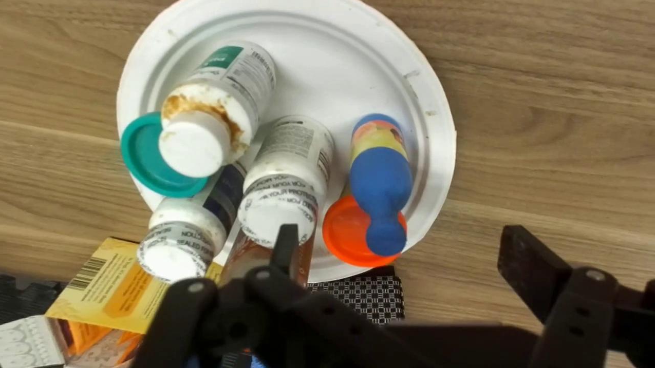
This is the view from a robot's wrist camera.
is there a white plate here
yes
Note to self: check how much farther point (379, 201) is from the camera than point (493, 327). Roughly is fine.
89 millimetres
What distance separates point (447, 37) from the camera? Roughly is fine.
215 millimetres
